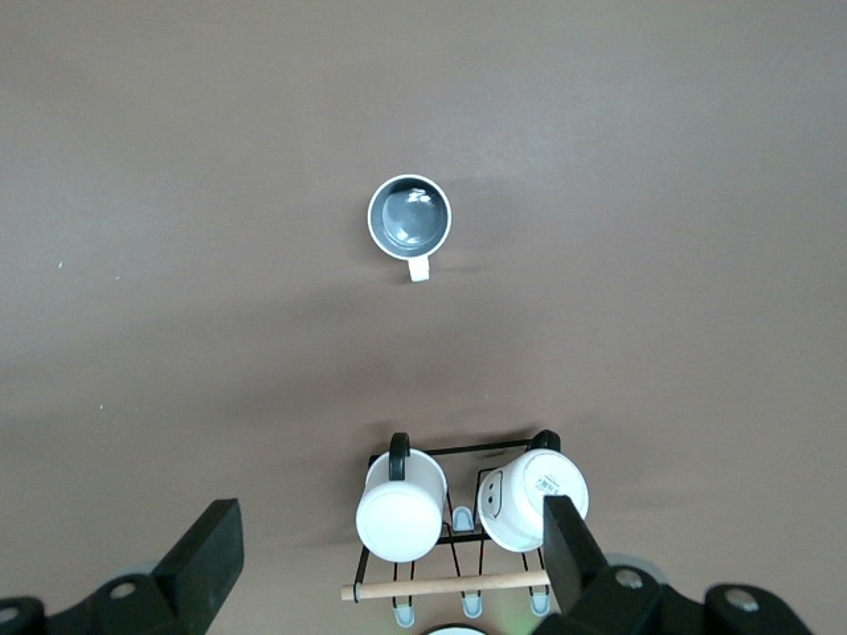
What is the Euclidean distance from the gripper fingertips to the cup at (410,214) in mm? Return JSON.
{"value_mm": 433}
